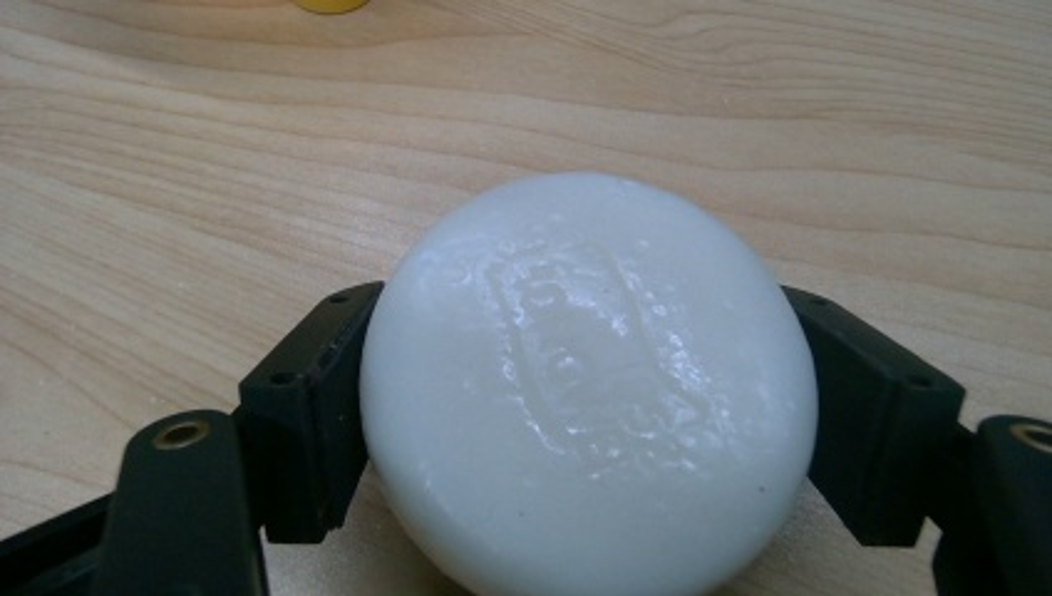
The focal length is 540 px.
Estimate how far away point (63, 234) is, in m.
0.122
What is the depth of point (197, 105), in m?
0.138
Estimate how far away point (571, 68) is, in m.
0.143
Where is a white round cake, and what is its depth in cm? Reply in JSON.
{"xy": [589, 413], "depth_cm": 5.9}
